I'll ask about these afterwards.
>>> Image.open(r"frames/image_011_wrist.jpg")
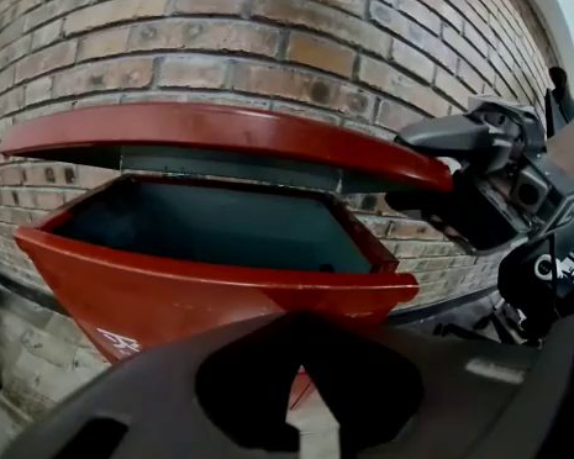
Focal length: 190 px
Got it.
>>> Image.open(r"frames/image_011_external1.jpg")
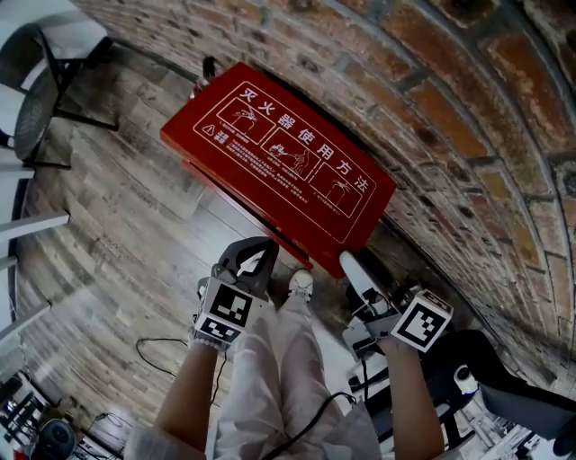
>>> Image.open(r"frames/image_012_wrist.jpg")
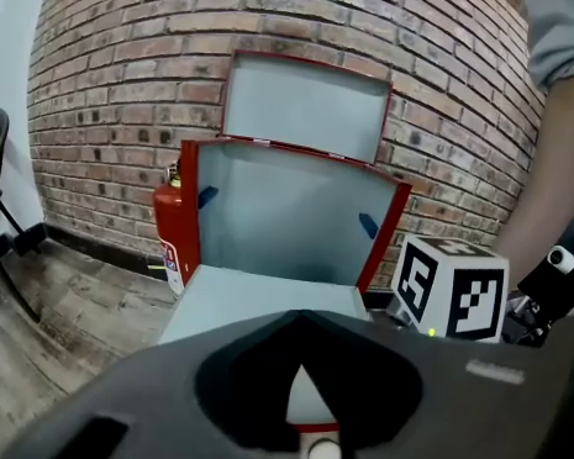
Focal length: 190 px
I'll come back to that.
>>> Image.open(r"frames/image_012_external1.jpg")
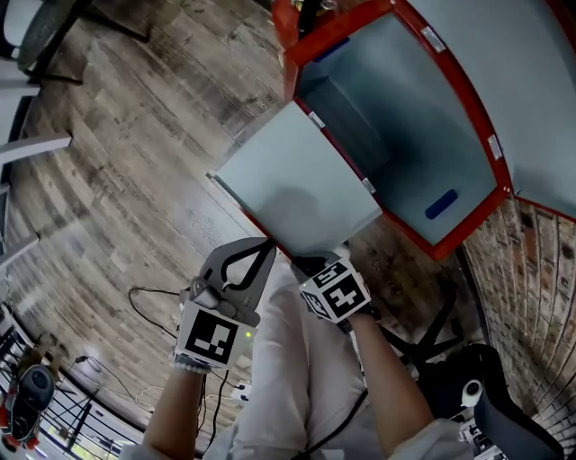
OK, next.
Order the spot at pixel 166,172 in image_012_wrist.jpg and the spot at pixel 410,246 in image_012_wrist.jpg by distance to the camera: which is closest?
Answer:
spot at pixel 410,246 in image_012_wrist.jpg
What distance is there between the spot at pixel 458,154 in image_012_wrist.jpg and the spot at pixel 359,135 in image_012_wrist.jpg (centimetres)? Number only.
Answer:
33
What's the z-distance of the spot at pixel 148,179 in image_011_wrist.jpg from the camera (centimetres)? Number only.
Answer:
24
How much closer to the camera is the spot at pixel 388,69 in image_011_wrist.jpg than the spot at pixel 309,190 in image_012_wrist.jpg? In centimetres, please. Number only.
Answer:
20
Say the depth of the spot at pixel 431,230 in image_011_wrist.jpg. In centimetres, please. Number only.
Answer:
44
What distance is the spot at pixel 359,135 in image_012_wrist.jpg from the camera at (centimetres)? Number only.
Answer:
38
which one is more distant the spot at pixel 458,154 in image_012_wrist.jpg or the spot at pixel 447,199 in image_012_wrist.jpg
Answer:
spot at pixel 447,199 in image_012_wrist.jpg
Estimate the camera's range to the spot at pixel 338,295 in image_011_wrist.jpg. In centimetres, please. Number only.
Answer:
11
